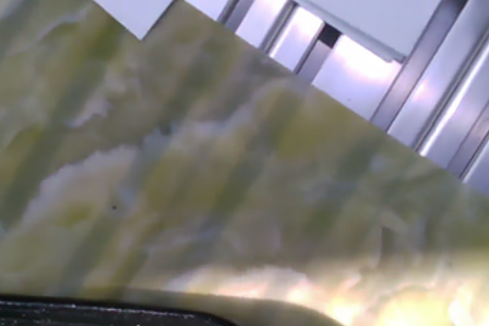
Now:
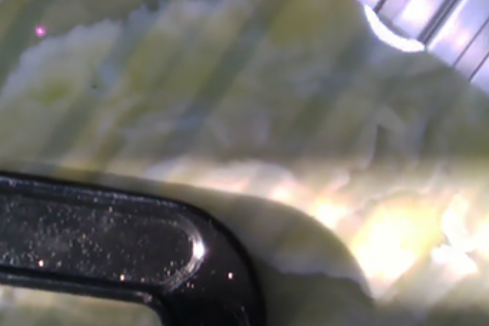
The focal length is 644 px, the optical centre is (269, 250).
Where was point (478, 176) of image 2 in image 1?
[479, 268]
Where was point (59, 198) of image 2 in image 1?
[87, 319]
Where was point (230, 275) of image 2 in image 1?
out of view
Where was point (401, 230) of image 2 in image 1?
[412, 323]
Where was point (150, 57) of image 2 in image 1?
[165, 178]
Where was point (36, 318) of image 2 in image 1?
out of view
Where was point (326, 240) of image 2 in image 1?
out of view
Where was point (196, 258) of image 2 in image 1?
out of view
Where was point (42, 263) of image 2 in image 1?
out of view
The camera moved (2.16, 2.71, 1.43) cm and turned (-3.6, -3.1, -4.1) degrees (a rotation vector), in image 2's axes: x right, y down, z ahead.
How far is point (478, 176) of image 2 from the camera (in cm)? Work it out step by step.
Match in image 1: (479, 268)
Lens distortion: small
Corrected for the turn = (479, 268) rotated by (3.6, 3.1, 4.1) degrees = (518, 244)
Shift in y = 244 - 176 = 68 px
Pixels from centre = 244 - 250 = -6 px
Depth = (focal length × move down - pixels from centre × move ahead) / shift = (644 × 2.71 - (-6) × 1.43) / 68 = (1745.24 - (-8.58)) / 68 = 1753.82 / 68 = 25.8 cm
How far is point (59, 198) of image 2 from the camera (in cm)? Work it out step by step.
Match in image 1: (87, 319)
Lens distortion: small
Corrected for the turn = (87, 319) rotated by (3.6, 3.1, 4.1) degrees = (122, 266)
Shift in y = 266 - 198 = 68 px
Pixels from centre = 266 - 250 = 16 px
Depth = (focal length × move down - pixels from centre × move ahead) / shift = (644 × 2.71 - 16 × 1.43) / 68 = (1745.24 - 22.88) / 68 = 1722.36 / 68 = 25.3 cm
